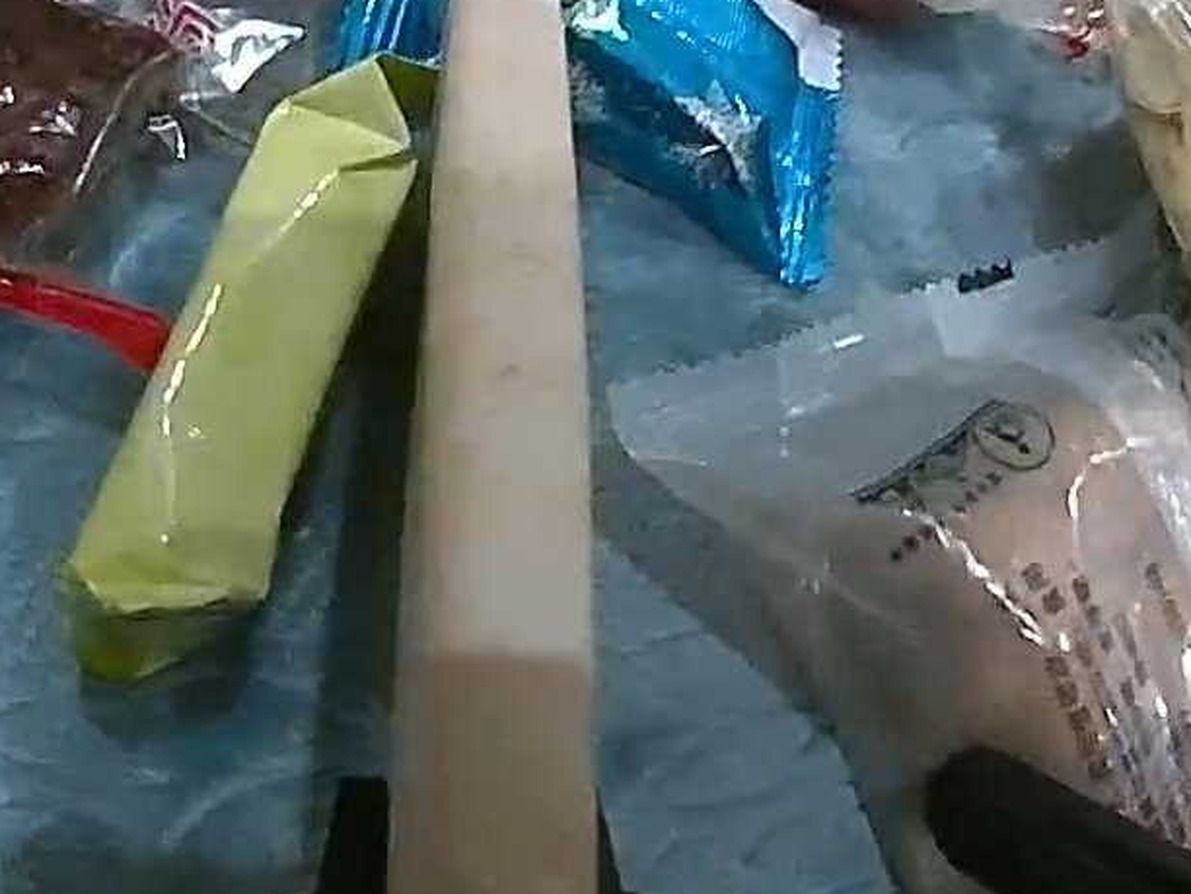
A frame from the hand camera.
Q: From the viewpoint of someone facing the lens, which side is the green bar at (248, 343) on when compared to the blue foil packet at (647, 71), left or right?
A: right
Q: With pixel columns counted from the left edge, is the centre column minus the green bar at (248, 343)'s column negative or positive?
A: positive
